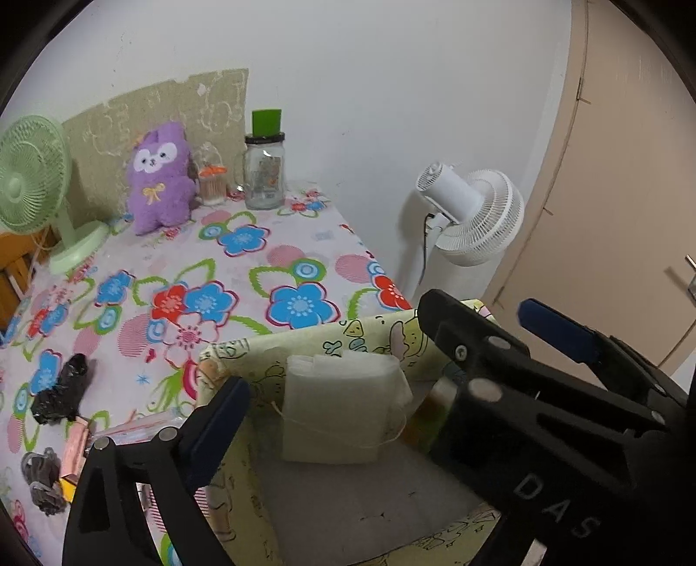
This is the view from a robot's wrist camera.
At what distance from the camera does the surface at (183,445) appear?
Approximately 6.1 centimeters.
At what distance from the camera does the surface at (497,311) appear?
Approximately 118.5 centimeters.
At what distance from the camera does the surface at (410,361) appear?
Approximately 19.8 centimeters.
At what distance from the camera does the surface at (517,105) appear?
Approximately 58.1 centimeters.
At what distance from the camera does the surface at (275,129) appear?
Approximately 37.2 centimeters.
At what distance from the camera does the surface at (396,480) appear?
Approximately 17.0 centimeters.
